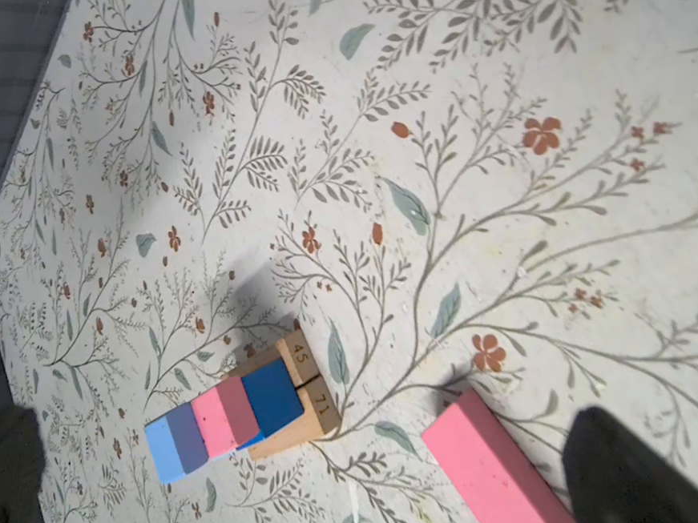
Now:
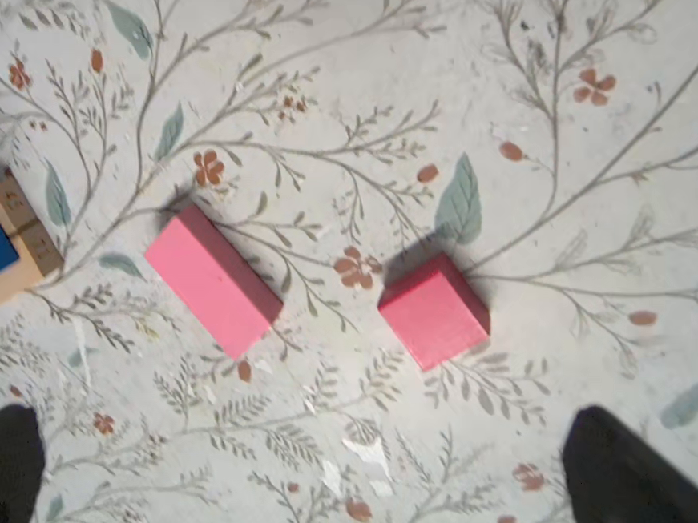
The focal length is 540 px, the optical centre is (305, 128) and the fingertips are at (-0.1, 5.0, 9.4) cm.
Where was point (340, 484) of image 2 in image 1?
out of view
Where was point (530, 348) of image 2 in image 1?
out of view
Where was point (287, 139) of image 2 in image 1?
[580, 336]
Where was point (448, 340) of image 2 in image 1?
out of view
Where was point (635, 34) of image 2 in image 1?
out of view
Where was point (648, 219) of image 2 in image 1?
out of view
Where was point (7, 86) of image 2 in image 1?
[300, 249]
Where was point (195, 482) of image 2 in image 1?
out of view
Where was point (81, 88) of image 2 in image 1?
[362, 257]
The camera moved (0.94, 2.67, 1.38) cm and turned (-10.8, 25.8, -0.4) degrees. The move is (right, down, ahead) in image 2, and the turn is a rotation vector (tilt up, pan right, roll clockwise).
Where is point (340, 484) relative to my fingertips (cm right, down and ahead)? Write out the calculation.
Match in image 1: out of view, so can't triangulate
Depth by eye ≈ 25.3 cm
Right of the camera ≈ 1.7 cm
Down from the camera ≈ 15.7 cm
From the fingertips = (right, down, depth) - fingertips = (1.7, 15.7, 25.3) - (-0.1, 5.0, 9.4) = (1.8, 10.7, 15.9) cm
Between the fingers? no
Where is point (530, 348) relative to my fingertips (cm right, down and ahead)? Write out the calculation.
Match in image 1: out of view, so can't triangulate
Depth by eye ≈ 20.8 cm
Right of the camera ≈ 8.7 cm
Down from the camera ≈ 8.0 cm
From the fingertips = (right, down, depth) - fingertips = (8.7, 8.0, 20.8) - (-0.1, 5.0, 9.4) = (8.8, 3.0, 11.4) cm
Between the fingers? no
